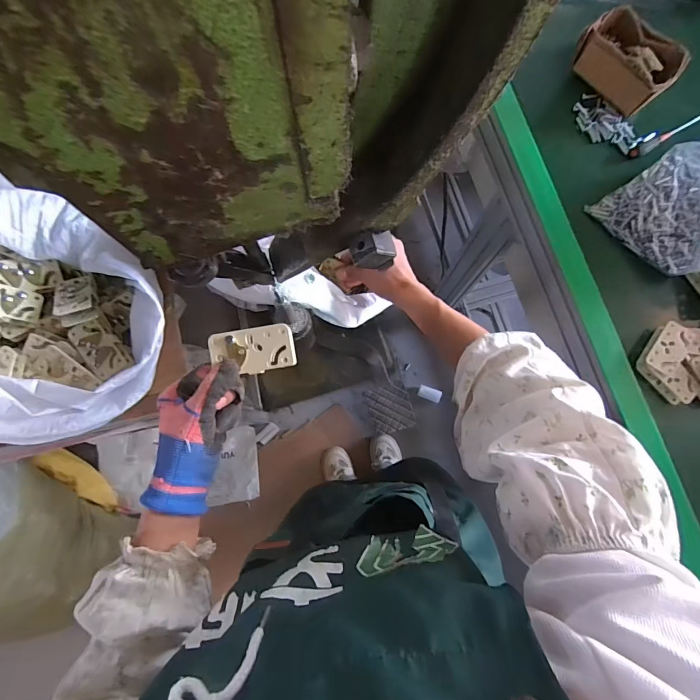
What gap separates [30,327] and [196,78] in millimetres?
531

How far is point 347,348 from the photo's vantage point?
1341 millimetres

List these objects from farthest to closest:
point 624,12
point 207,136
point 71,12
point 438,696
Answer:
point 624,12, point 438,696, point 207,136, point 71,12

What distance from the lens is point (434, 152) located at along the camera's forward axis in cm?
17.1

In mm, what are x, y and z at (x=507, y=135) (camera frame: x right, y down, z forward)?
(261, -355, 649)

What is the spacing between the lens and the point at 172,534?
34.7 centimetres

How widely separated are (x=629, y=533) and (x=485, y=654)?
114 millimetres

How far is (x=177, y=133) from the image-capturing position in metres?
0.117

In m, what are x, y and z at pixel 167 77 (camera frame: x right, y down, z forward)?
(-0.047, -0.071, 0.101)

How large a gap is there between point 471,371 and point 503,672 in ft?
0.768

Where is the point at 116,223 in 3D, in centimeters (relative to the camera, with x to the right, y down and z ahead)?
(-8.7, -4.7, 14.4)

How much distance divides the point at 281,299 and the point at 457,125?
25.9 centimetres

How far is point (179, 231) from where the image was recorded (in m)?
0.161

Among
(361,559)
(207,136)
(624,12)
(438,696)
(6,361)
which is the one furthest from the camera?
(624,12)

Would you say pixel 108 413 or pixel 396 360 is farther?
pixel 396 360

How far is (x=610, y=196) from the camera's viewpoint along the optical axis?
0.627 metres

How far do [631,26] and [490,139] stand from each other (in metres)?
0.260

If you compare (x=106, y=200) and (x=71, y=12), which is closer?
(x=71, y=12)

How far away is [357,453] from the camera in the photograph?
4.368 ft

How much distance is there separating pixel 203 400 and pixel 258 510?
1.106m

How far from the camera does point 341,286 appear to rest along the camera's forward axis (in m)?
0.543

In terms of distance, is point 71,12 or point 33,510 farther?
point 33,510

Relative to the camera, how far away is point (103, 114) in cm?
10.4
